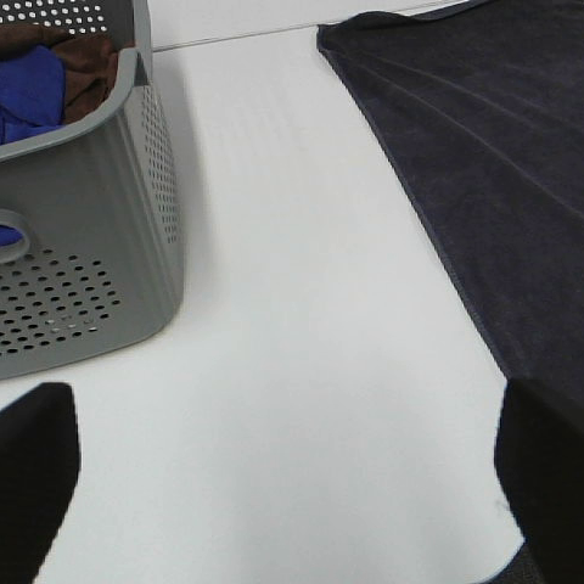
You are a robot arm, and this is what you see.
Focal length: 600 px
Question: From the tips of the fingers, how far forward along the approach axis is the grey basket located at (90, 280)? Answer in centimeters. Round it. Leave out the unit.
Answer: 23

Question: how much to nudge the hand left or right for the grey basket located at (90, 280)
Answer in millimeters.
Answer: left by 115

